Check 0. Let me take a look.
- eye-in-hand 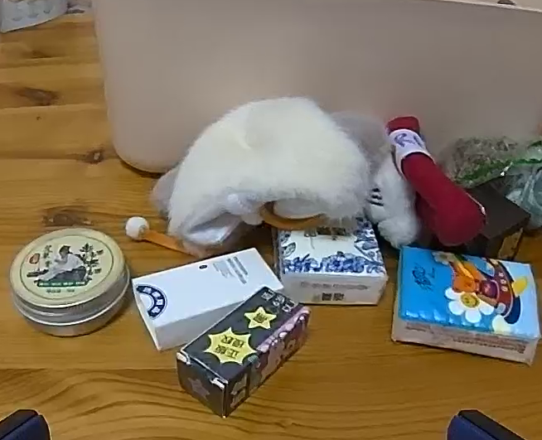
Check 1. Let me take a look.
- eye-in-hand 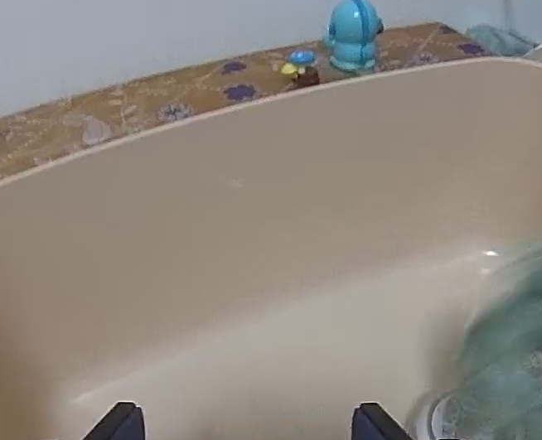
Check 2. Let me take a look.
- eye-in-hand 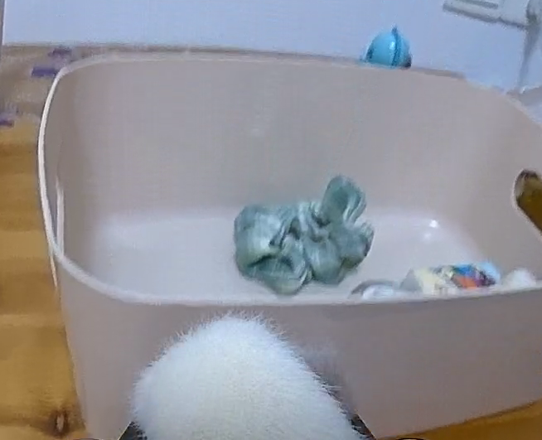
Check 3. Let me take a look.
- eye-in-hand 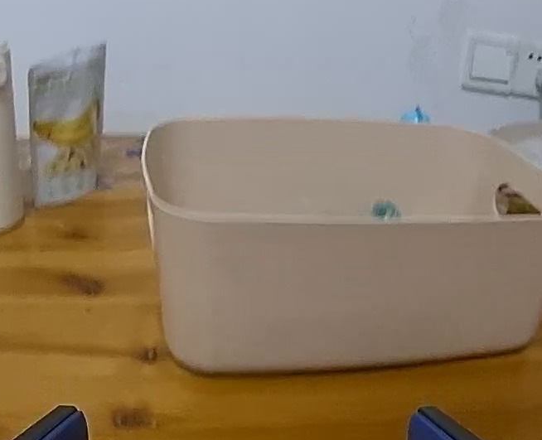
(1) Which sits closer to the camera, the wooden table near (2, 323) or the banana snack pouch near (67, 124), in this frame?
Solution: wooden table
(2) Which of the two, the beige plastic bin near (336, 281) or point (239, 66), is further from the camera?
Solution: point (239, 66)
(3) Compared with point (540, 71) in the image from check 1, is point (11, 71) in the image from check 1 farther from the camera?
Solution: Yes
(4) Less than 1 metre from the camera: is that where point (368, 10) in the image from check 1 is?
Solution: Yes
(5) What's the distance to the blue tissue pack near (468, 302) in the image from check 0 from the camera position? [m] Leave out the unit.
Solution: 0.259
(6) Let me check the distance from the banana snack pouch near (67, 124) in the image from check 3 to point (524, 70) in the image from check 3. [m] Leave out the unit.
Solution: 0.678
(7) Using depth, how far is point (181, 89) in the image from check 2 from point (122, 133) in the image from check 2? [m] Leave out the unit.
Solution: 0.044
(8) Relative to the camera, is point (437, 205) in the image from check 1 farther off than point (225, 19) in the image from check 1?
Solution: No
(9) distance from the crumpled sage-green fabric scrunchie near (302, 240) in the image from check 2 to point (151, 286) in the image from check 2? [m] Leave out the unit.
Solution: 0.097
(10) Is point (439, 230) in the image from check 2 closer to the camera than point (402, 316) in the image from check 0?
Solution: No
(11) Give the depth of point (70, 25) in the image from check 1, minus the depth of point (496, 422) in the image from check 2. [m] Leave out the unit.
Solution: 0.201
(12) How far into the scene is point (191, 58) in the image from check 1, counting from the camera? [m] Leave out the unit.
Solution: 0.590
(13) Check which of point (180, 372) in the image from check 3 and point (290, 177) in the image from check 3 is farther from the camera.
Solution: point (290, 177) in the image from check 3
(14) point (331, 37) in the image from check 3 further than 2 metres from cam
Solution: No
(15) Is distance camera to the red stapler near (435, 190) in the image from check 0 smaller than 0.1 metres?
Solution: No
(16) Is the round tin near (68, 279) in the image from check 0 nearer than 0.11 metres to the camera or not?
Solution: No
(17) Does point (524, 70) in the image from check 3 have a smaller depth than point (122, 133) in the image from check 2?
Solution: No
